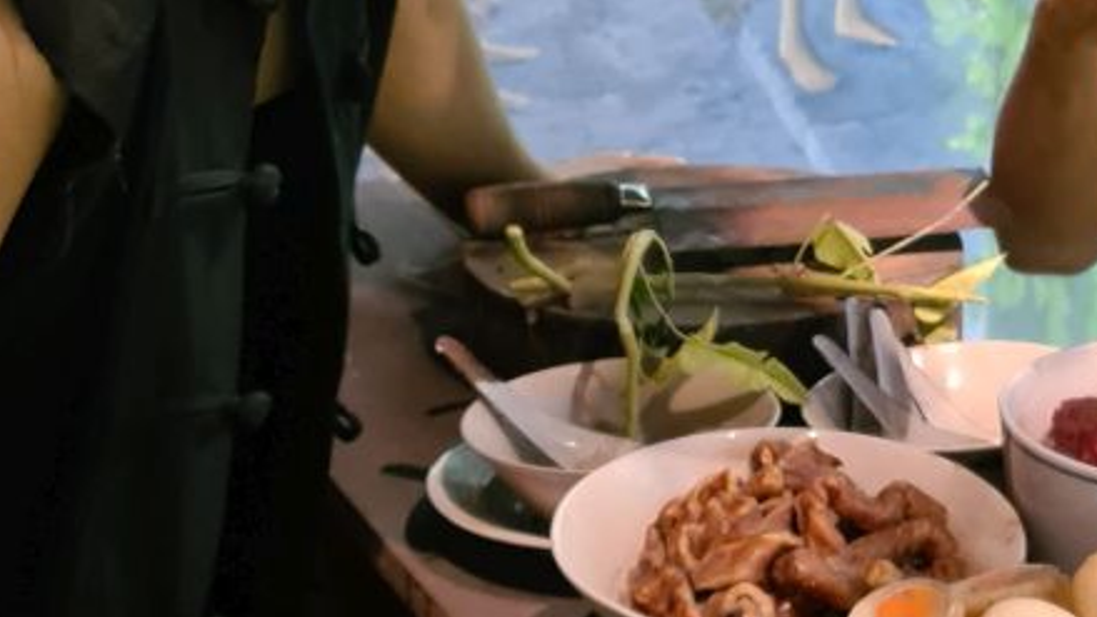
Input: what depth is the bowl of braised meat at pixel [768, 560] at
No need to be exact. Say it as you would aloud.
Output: one hundred twenty centimetres
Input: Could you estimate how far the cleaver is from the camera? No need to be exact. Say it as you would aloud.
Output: one hundred sixty centimetres
